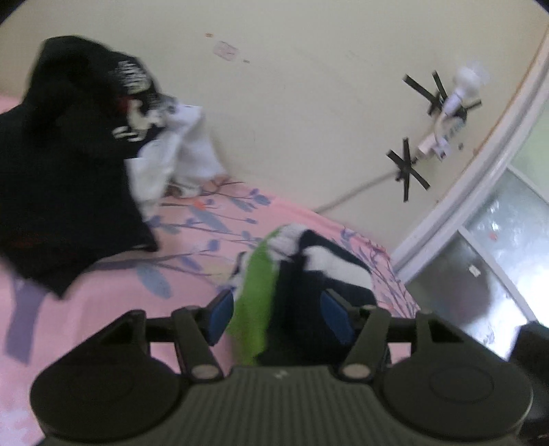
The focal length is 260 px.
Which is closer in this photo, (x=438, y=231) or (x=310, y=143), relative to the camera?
(x=310, y=143)

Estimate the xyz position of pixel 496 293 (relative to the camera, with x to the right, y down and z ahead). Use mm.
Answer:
(608, 167, 511)

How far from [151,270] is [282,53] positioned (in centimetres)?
37.4

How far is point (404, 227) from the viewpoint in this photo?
0.743 m

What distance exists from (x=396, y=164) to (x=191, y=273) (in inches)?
21.17

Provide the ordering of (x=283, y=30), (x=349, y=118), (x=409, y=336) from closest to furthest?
(x=409, y=336) < (x=283, y=30) < (x=349, y=118)

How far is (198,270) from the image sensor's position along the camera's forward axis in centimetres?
24.7

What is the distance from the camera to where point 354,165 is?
21.19 inches

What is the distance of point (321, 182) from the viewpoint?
1.778ft

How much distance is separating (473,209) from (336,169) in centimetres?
49.3

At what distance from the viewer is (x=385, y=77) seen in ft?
1.344

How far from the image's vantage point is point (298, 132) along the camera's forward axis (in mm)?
449

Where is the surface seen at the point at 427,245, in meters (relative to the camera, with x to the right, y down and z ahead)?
(0.471, 0.036, 0.728)

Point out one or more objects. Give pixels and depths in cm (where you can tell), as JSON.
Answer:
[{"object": "pink floral bedsheet", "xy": [103, 292], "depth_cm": 15.6}, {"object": "cream wall", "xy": [308, 103], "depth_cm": 41.4}, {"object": "small dark navy garment", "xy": [330, 264]}]

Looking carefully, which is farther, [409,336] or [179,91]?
[179,91]

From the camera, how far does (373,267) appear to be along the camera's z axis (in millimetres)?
642

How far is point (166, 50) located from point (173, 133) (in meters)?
0.154

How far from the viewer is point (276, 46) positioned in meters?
0.329
